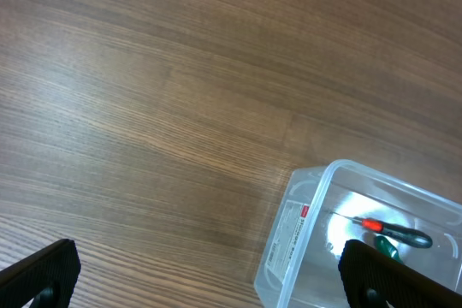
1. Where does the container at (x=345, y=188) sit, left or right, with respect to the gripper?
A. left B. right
B.
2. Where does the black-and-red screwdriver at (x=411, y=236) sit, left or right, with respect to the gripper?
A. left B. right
B.
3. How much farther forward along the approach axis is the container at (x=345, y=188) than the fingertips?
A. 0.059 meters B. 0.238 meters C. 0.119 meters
B.
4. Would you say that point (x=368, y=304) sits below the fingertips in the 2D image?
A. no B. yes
B.
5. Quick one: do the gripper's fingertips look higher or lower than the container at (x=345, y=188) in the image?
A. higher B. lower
B.
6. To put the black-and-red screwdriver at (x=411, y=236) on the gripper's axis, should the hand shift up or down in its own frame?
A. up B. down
B.
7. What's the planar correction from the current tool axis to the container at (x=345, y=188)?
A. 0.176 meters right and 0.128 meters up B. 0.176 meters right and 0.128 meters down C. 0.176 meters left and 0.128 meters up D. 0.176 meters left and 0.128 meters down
B.
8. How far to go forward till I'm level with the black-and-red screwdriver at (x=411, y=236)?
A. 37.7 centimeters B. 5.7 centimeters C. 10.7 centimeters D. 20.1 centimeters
D.
